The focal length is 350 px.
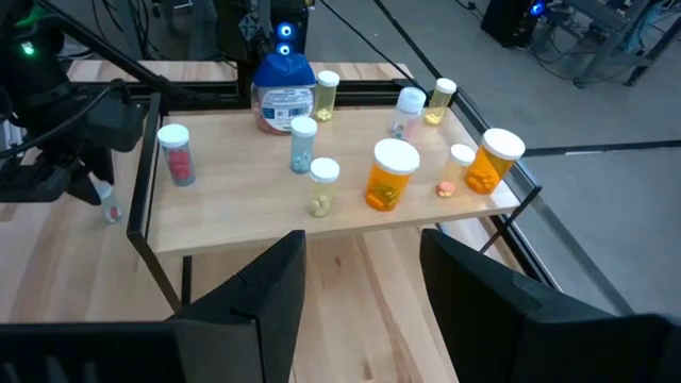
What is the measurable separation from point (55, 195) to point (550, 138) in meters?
2.633

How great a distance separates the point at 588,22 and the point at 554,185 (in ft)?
6.631

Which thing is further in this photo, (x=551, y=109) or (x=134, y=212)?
(x=551, y=109)

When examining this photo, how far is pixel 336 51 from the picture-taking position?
2703 mm

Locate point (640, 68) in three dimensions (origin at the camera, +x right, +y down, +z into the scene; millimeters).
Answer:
(2642, -1043, 2979)

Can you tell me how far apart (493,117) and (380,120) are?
219.8 centimetres

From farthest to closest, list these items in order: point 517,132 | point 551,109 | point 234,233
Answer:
point 551,109 > point 517,132 > point 234,233

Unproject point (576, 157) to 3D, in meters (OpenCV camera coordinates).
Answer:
(1.534, -0.195, 2.197)

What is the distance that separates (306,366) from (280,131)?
272mm

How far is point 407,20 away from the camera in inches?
131.47

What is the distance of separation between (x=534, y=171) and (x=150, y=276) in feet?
7.068

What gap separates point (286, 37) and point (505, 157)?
6.161ft

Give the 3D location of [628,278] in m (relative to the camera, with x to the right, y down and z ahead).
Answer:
(1.372, 0.424, 1.609)

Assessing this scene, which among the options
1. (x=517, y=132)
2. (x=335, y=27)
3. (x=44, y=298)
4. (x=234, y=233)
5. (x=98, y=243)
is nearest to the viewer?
(x=234, y=233)

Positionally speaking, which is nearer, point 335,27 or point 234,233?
point 234,233

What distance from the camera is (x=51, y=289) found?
1.319ft

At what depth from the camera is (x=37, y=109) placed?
0.322 metres

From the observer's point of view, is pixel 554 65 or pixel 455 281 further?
pixel 554 65

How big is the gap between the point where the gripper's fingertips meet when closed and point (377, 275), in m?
0.384

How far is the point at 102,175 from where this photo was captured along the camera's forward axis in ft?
1.400

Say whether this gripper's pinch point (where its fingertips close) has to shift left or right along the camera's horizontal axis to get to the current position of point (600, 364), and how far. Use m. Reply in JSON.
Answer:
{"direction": "right", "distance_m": 0.024}

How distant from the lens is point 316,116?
1.505 feet

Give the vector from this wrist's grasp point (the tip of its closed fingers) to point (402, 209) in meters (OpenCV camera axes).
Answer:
(0.060, 0.004, 0.264)

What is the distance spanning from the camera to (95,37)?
1.753ft

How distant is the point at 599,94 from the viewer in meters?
2.847

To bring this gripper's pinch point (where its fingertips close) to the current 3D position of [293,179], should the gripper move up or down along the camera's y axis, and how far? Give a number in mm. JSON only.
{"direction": "up", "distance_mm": 28}

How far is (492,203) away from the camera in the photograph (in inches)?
15.63
